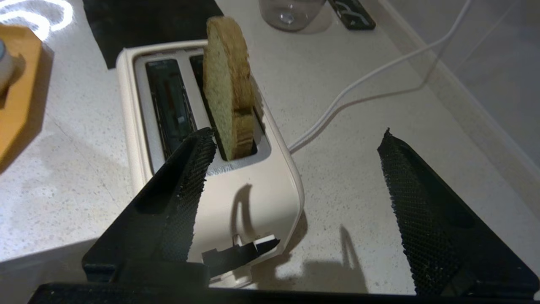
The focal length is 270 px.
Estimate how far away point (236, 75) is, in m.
0.184
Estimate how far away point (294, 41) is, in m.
0.601
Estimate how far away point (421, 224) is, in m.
0.086
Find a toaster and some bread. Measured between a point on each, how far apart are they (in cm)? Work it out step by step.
Toaster: pixel (252, 196), depth ≈ 20.5 cm
Bread: pixel (228, 88), depth ≈ 19.5 cm
Offset across the image ≈ 8.1 cm
Depth offset = 20.5 − 19.5 = 1.0 cm
Distance = √(offset across the image² + depth offset²) = √(8.1² + 1.0²) = 8.2 cm
